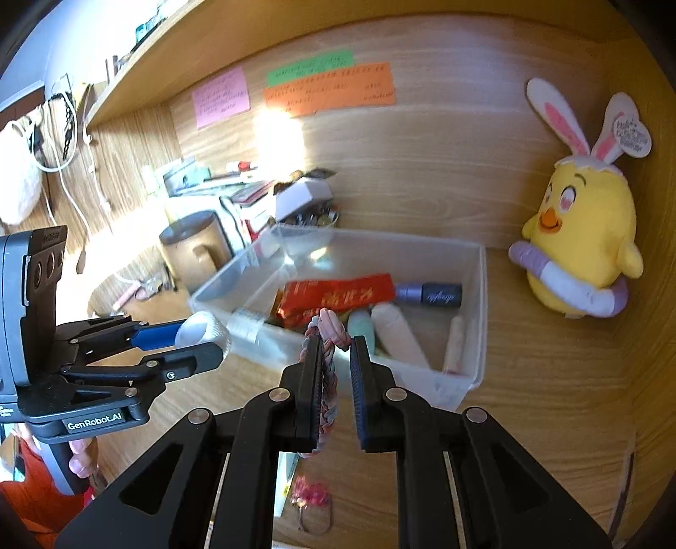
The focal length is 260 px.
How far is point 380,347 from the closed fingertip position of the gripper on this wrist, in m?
0.11

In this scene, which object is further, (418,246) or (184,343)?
(418,246)

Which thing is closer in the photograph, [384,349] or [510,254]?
[384,349]

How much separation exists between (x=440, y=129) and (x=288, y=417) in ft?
1.16

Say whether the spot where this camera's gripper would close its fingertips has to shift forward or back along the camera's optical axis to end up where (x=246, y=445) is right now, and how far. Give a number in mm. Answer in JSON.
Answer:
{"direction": "back", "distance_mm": 74}

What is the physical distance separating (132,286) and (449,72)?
643 mm

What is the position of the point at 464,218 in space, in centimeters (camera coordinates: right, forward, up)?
(19.0, 34.1, 9.2)

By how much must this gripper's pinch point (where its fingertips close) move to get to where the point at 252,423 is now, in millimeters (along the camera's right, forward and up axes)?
(-24, -65, -4)

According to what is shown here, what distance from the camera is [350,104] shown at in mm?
305

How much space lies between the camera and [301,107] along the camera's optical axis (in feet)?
1.09

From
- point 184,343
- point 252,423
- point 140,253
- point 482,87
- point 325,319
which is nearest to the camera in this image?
point 252,423

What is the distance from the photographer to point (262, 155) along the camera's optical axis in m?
0.41

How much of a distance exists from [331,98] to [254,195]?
183mm

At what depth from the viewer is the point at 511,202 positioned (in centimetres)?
29.3

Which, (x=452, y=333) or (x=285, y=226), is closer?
(x=452, y=333)

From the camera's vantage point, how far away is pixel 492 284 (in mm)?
288

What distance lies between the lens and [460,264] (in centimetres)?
25.1

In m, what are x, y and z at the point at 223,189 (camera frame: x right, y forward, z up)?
(-0.159, 0.337, 0.131)

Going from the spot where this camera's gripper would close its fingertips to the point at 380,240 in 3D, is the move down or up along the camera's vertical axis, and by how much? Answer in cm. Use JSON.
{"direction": "up", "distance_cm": 8.1}

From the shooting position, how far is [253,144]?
15.84 inches

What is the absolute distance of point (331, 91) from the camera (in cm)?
30.0

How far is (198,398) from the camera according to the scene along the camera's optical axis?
8.87 inches

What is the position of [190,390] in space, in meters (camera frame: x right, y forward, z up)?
(-0.155, 0.235, -0.119)

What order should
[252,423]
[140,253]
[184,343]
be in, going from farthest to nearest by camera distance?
[140,253] > [184,343] > [252,423]

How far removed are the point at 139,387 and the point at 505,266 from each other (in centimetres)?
40.7

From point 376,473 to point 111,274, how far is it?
0.53m

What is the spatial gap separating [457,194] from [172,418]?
0.45 metres
